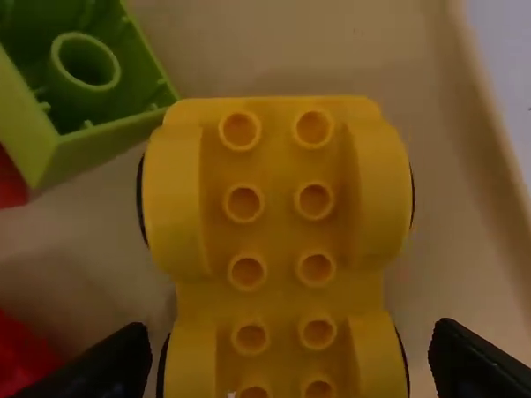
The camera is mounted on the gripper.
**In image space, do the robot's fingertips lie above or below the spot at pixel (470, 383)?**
above

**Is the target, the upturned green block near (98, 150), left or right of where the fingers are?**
left

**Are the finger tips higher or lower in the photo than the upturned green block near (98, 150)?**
lower

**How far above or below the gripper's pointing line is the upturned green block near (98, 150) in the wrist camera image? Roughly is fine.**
5 centimeters up

